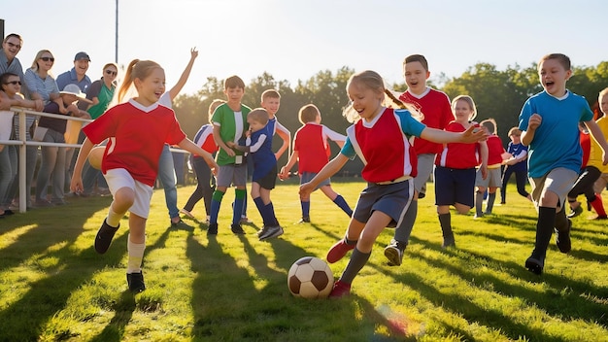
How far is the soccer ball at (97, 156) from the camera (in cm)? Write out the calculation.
Endpoints: (101, 145), (95, 169)
Real span: about 23.3 cm
Apparent span = sqrt((101 - 95)^2 + (169 - 145)^2) = 25 px
Focal length: about 540 px
Depth = focal length * real span / apparent span = 540 * 23.3 / 25 = 503.3 cm
